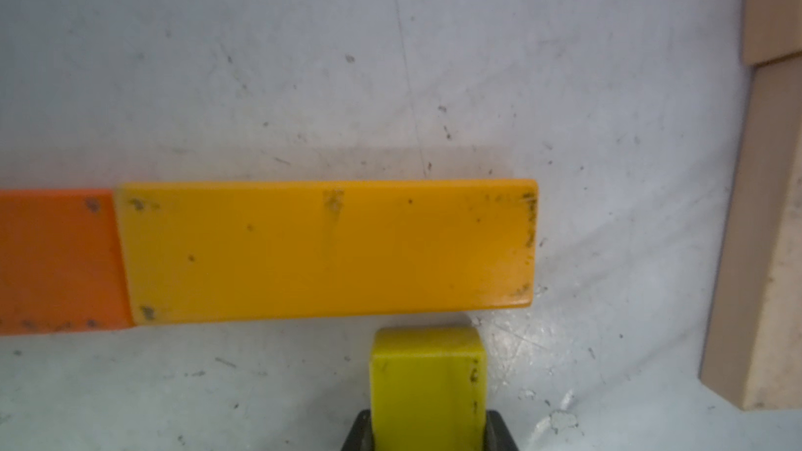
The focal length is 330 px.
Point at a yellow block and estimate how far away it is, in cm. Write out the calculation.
Location: (235, 250)
Opposite edges: (123, 254), (534, 238)
Size in the image = sqrt((534 - 123)^2 + (254 - 238)^2) = 411 px
True size ≈ 8.7 cm
Distance = focal length * true size / size in the image = 330 * 8.7 / 411 = 7.0 cm
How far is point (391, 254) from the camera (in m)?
0.08
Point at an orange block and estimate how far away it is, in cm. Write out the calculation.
Location: (29, 258)
Opposite edges: (31, 191), (33, 332)
Size in the image = sqrt((33 - 31)^2 + (332 - 191)^2) = 141 px
True size ≈ 2.7 cm
Distance = focal length * true size / size in the image = 330 * 2.7 / 141 = 6.3 cm
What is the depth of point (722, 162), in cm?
9.1
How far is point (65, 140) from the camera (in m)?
0.07
